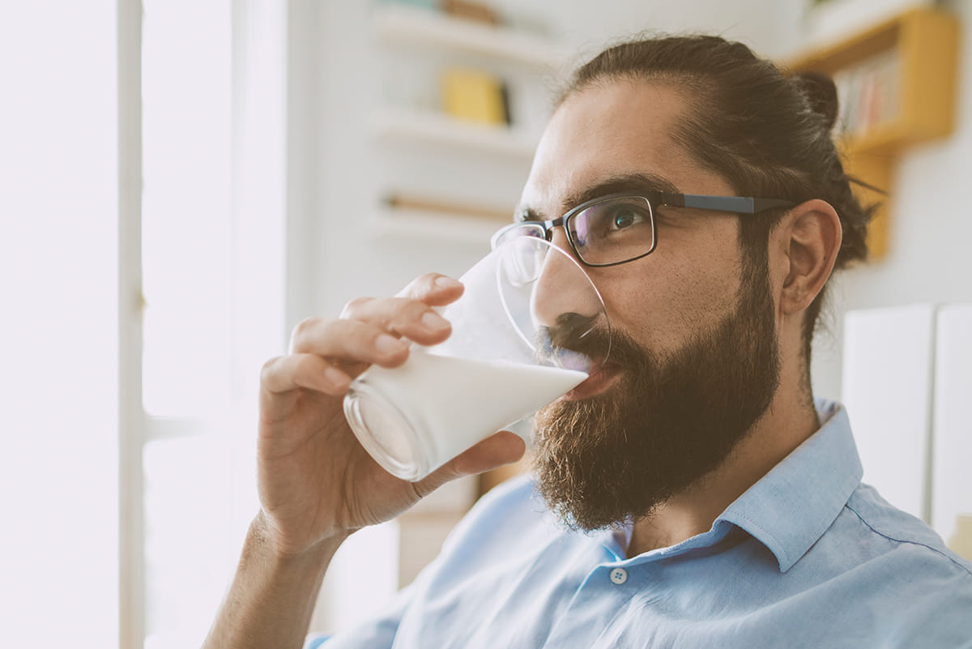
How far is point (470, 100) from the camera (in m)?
2.807
